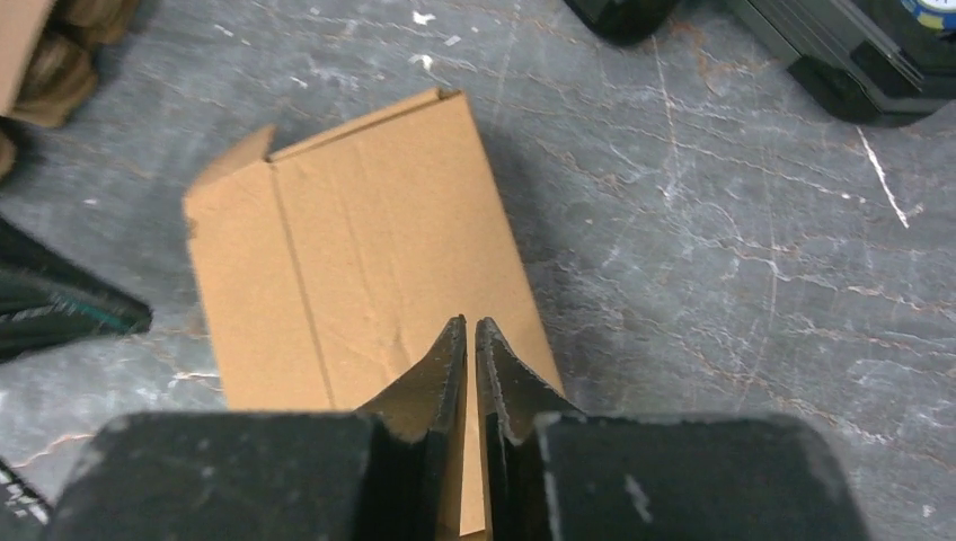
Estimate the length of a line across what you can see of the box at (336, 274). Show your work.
Real size ≈ 13.8 cm
Opposite edges: (205, 305), (511, 235)
Size in the image = √((511 - 205)² + (305 - 235)²) = 314 px
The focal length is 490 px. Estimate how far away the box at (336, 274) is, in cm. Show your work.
Depth = focal length × real size / size in the image = 490 × 13.8 / 314 = 21.5 cm
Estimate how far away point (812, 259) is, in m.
0.221
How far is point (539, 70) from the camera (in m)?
0.249
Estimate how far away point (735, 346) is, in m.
0.224
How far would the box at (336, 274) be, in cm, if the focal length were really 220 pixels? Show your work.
Depth = focal length × real size / size in the image = 220 × 13.8 / 314 = 9.7 cm
